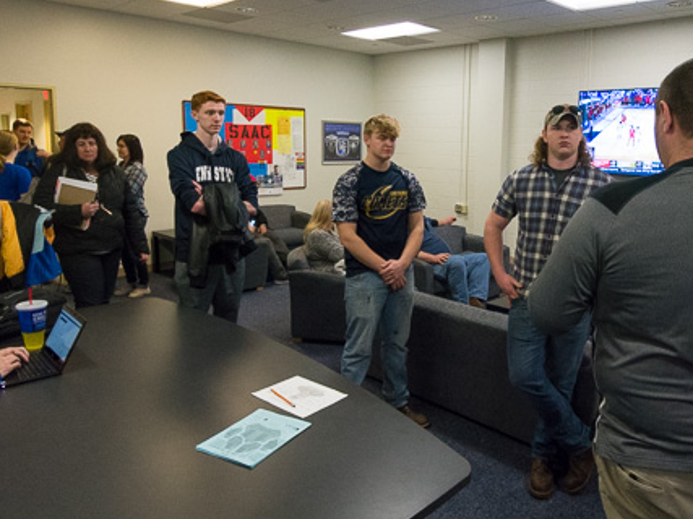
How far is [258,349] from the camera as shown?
80.5 inches

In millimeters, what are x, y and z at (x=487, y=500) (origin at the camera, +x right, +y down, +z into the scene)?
(587, 999, 2475)

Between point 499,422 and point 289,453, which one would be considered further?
point 499,422

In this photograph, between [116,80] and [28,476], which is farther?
[116,80]

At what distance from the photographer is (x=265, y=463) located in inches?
53.2

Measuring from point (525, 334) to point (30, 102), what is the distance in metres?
5.29

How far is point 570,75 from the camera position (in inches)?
264

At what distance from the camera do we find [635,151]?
6154 mm

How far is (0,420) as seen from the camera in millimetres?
1553

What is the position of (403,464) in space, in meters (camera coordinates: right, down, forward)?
(0.13, 0.46, 1.34)

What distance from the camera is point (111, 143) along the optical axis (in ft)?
20.0

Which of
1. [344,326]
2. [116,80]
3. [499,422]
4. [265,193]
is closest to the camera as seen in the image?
[499,422]

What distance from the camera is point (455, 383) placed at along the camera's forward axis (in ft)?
10.2

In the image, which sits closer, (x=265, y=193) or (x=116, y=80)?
(x=116, y=80)

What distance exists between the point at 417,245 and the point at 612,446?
1706 millimetres

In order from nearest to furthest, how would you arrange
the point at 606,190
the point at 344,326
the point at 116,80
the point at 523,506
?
the point at 606,190, the point at 523,506, the point at 344,326, the point at 116,80

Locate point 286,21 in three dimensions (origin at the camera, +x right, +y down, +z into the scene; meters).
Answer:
(-0.64, -2.53, 6.20)

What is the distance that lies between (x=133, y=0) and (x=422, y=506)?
5.46m

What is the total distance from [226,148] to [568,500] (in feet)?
7.88

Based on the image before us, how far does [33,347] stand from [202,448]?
98 centimetres

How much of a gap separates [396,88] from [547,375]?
262 inches

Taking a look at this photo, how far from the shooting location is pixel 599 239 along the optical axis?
1202 mm

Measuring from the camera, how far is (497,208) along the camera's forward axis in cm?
257
